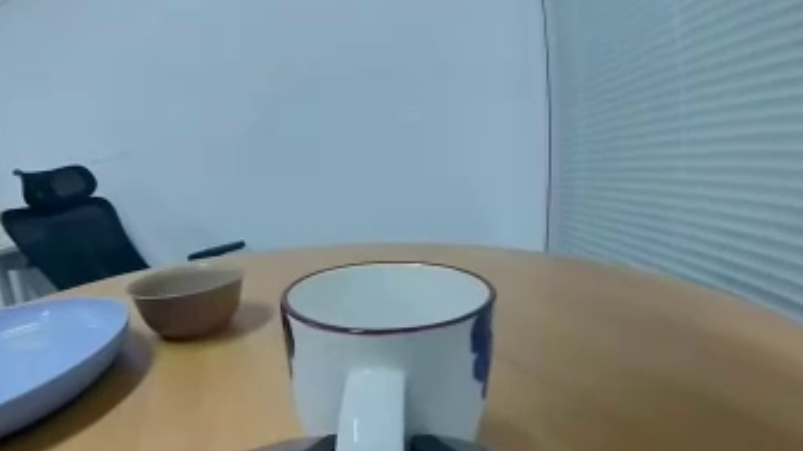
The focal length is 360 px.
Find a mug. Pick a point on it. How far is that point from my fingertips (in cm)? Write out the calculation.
Where the fingertips would meet: pixel (360, 425), depth ~ 10.7 cm
Mug: pixel (393, 340), depth ~ 10.4 cm
Ahead = object depth - fingertip depth = 10.4 - 10.7 = -0.3 cm
Right of the fingertips ~ 1.0 cm
Down from the fingertips ~ -2.8 cm
Distance = sqrt(ahead**2 + right**2 + down**2) = sqrt((-0.3)**2 + 1.0**2 + (-2.8)**2) = 3.0 cm
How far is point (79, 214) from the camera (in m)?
1.106
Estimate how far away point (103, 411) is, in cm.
18.7
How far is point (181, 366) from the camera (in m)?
0.249
